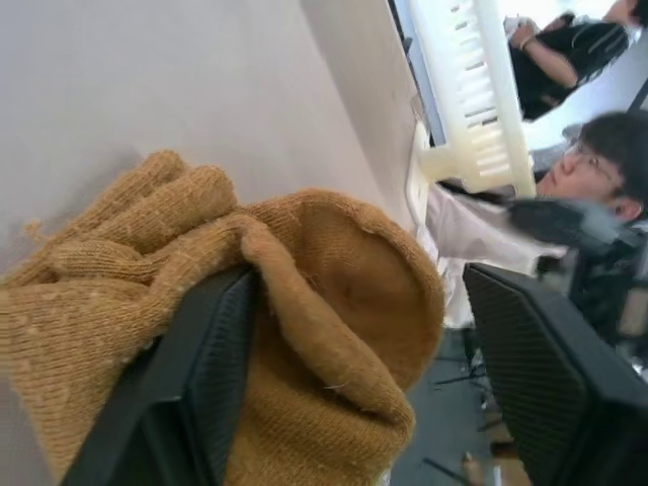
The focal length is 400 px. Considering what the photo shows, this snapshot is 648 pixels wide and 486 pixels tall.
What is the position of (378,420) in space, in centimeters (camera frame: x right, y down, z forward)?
(1.3, 4.1, 9.3)

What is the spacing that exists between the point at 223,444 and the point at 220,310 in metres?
0.02

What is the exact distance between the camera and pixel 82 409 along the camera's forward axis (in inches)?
2.56

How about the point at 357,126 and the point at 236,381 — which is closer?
the point at 236,381

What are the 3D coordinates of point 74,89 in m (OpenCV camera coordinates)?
(-0.059, -0.037, 0.094)

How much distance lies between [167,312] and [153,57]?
3.35 inches

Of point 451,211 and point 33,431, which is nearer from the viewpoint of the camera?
point 33,431

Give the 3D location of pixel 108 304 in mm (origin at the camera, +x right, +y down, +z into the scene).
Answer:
(-38, 11, 71)

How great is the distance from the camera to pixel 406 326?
11.9 cm

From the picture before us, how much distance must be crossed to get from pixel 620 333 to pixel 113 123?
0.20 m

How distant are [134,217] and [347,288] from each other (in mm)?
61

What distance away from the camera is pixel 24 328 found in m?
0.06

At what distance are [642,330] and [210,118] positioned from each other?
0.19 meters

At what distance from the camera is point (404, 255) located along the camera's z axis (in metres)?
0.11

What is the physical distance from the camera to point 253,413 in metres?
0.09

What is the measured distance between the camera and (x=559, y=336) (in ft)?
0.21

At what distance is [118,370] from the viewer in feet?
0.22

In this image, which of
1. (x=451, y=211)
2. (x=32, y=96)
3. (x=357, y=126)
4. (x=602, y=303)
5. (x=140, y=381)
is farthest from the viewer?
(x=451, y=211)

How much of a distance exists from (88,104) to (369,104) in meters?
0.25

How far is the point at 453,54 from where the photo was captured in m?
0.25

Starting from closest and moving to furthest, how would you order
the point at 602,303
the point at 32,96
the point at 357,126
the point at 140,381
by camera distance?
the point at 140,381, the point at 32,96, the point at 602,303, the point at 357,126

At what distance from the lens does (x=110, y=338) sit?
0.221 ft

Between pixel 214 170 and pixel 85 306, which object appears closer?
pixel 85 306
